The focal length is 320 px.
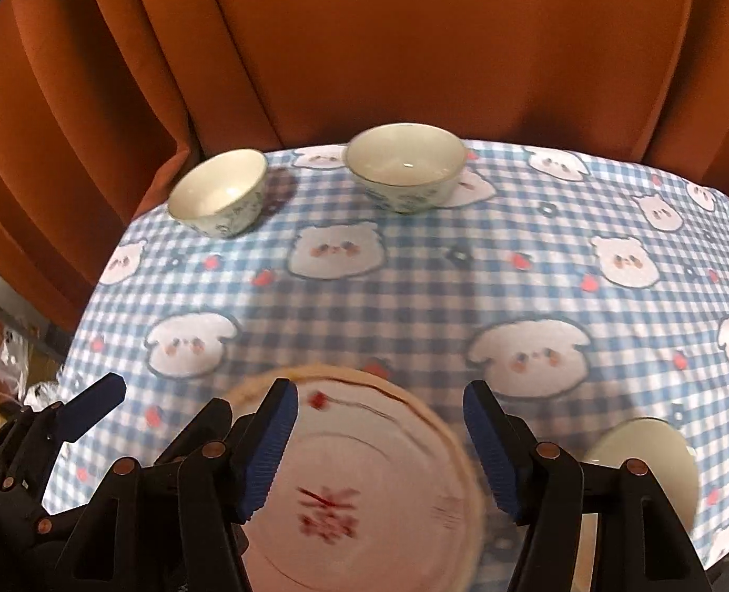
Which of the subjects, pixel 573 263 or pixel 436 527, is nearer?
pixel 436 527

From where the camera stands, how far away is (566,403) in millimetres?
220

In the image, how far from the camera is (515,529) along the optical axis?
0.174m

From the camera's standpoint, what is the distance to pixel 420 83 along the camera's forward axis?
0.354m

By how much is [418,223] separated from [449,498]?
0.272 metres

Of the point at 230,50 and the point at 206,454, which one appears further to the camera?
the point at 230,50

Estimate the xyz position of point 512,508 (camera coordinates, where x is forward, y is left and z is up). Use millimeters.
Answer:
(61, -36, -53)

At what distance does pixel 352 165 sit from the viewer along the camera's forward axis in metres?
0.314

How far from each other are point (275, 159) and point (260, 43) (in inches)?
7.26

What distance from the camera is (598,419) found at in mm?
206

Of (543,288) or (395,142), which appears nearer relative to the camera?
(543,288)

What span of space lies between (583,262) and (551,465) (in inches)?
12.11

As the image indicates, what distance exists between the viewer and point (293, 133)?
440mm

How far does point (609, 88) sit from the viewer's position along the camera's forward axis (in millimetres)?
279

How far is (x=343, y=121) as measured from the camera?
42.1 centimetres

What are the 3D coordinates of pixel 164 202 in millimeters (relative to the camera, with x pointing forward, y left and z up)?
(443, 329, 155)

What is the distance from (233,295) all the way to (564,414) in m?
0.331
